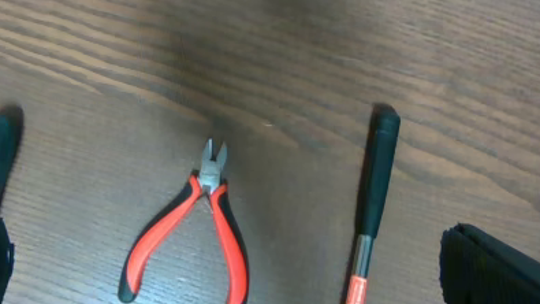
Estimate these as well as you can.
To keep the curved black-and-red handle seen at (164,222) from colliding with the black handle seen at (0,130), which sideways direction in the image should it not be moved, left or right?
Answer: Left.
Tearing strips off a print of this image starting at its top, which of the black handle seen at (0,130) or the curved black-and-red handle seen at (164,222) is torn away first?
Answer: The black handle.
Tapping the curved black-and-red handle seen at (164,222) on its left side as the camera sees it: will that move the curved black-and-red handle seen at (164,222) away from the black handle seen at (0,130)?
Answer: Yes.
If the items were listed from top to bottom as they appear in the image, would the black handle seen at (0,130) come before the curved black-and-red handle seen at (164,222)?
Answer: Yes.
